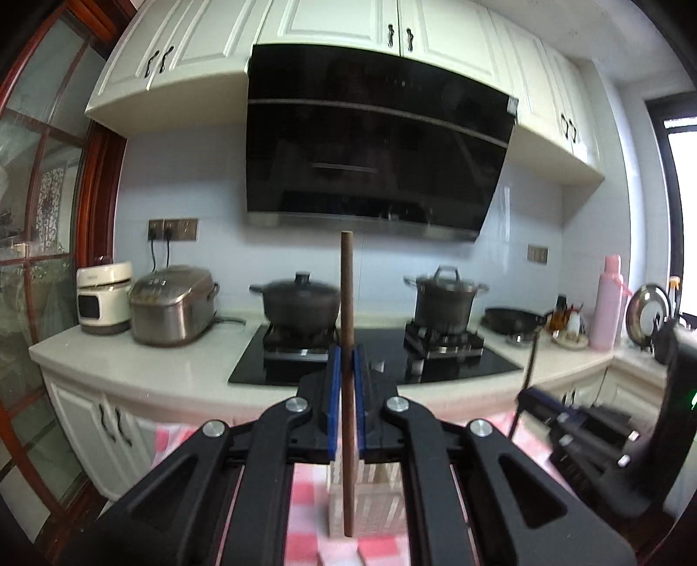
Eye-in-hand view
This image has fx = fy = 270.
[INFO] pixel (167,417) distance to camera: 459 millimetres
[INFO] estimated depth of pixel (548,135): 719 millimetres
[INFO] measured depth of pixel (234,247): 986 millimetres
